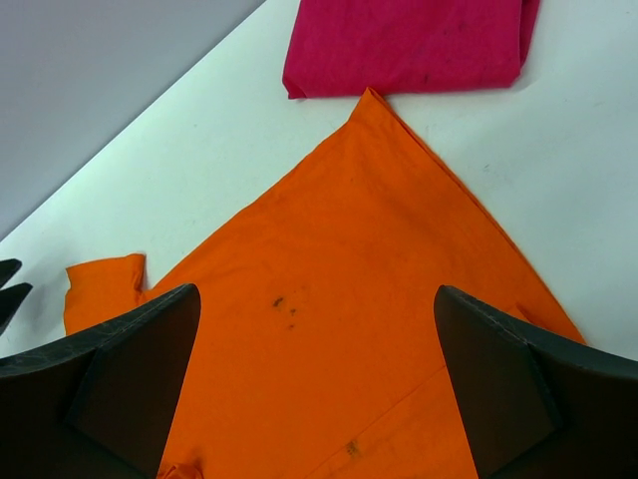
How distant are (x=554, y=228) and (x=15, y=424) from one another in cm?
32.2

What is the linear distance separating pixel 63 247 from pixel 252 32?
1.406ft

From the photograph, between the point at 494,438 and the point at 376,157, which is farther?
the point at 376,157

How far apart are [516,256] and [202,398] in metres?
0.333

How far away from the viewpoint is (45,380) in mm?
68

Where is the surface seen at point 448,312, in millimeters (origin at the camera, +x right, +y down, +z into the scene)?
(44, 25, 132)

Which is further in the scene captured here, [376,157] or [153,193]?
[153,193]

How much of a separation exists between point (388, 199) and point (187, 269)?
0.249 m

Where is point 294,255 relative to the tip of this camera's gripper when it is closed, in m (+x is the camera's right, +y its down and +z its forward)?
(-0.019, -0.001, 0.244)

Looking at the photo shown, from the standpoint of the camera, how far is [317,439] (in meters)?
0.343

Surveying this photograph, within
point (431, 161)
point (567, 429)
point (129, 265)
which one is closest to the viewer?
point (567, 429)

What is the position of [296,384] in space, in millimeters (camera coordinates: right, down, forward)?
(-19, 136, 364)

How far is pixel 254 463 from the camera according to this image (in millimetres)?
367

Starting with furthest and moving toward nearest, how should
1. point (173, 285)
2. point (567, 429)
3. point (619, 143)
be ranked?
point (173, 285)
point (619, 143)
point (567, 429)

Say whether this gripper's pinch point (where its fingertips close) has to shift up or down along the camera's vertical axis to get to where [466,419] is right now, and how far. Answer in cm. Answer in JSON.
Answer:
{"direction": "down", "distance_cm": 3.6}

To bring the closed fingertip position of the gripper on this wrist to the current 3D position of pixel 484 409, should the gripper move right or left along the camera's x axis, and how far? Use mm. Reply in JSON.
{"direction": "right", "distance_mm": 47}

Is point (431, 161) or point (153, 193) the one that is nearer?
point (431, 161)

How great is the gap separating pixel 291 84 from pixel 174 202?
210mm

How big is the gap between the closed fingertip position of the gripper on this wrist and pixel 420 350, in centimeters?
20.3

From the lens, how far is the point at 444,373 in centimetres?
30.5

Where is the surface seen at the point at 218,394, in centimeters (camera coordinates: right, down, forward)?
(-10.1, 16.1, 40.2)

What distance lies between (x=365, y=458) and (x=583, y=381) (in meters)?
0.300

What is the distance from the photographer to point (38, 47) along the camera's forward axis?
1.454ft

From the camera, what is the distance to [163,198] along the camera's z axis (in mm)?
508

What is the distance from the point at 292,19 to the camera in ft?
1.514

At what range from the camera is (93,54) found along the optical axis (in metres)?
0.474

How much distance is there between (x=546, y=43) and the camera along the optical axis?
1.042 feet
